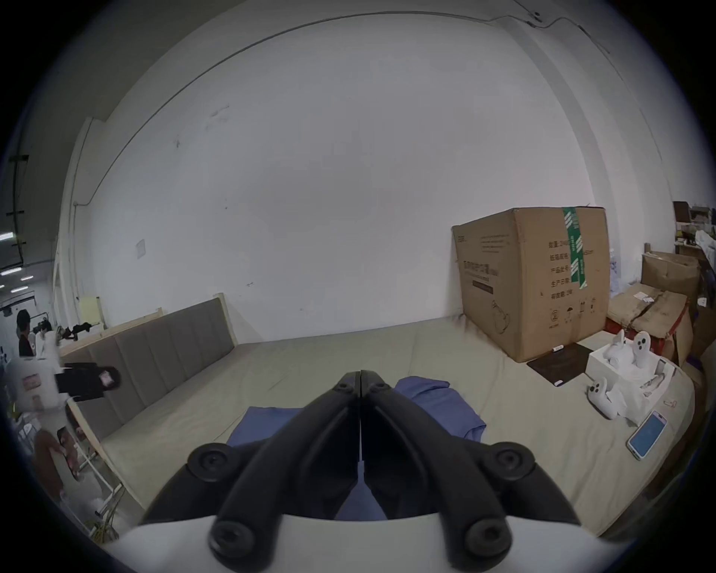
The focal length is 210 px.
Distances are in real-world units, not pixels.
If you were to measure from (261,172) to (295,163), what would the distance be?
0.232m

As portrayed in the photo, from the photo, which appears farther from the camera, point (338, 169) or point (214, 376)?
point (338, 169)

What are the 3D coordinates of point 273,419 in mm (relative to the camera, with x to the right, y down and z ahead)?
(-249, 393, 514)

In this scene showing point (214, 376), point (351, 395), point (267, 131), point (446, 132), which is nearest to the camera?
point (351, 395)

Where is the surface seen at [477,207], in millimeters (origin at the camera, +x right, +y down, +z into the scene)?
(673, -443, 1018)

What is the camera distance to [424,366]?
2.247ft

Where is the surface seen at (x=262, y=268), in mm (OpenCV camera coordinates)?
(-590, -111, 1223)

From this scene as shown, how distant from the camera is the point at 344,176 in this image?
1082mm

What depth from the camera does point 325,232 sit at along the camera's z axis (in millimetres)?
1147

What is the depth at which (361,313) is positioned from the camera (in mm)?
1194

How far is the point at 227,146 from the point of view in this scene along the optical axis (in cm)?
111.4

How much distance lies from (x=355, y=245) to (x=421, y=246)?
1.194 ft

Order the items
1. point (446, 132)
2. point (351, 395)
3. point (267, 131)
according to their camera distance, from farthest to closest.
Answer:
point (267, 131) > point (446, 132) > point (351, 395)

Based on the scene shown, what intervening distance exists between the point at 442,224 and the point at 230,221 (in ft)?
4.308

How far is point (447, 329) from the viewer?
94.8 cm

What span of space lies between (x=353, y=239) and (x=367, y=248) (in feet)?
0.303

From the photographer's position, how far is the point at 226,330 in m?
1.237

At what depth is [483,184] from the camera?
98.5cm

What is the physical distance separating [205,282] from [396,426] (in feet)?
5.470

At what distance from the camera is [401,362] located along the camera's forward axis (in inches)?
29.76

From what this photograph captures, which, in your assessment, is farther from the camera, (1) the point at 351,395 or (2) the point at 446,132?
(2) the point at 446,132

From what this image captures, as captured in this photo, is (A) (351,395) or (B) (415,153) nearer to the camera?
(A) (351,395)

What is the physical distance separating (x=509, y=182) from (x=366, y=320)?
1204 millimetres
